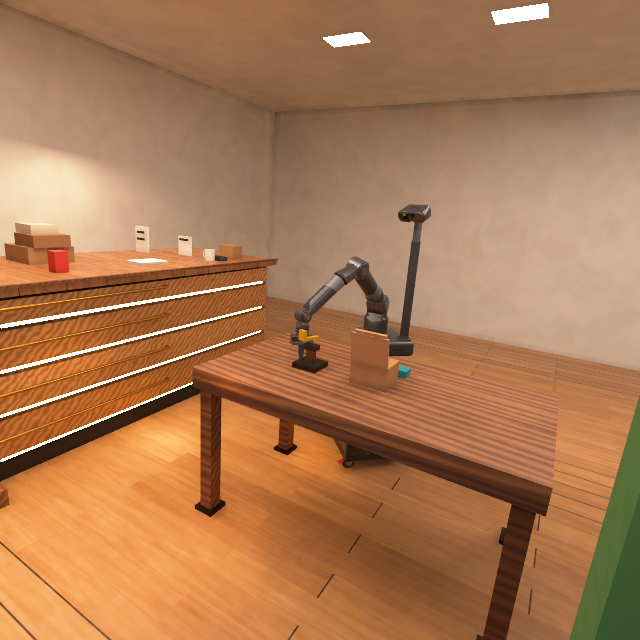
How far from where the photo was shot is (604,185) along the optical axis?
4.700 meters

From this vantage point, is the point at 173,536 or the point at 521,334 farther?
the point at 521,334

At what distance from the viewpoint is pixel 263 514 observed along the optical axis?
2.148 metres

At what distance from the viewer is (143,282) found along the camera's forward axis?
2.798 m

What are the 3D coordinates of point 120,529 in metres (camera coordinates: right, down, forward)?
(-0.947, 0.994, 1.983)

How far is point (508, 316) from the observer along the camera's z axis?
5.459 m

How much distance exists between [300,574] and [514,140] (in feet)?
17.136

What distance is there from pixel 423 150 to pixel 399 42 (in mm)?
2087

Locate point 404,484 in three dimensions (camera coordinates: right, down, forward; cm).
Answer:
(50.0, 97.4, 247.3)

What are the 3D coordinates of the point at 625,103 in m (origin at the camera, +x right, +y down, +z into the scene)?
(3.276, -2.321, 4.480)

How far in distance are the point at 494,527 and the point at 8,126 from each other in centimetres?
480.9

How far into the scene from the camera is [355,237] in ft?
20.839

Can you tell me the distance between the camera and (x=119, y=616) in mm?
1572

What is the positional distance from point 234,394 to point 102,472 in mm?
1147

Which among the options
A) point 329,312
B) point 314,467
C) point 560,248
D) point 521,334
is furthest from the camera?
point 329,312

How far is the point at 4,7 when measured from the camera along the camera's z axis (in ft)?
11.417

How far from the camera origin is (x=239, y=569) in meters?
1.813

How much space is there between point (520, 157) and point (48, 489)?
18.357 feet

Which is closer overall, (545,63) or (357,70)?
(545,63)

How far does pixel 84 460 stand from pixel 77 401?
0.351 metres

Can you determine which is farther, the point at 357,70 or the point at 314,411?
the point at 357,70

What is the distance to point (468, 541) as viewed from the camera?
2.069 meters

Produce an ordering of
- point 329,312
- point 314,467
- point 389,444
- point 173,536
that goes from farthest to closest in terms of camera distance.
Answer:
point 329,312 > point 314,467 > point 173,536 > point 389,444
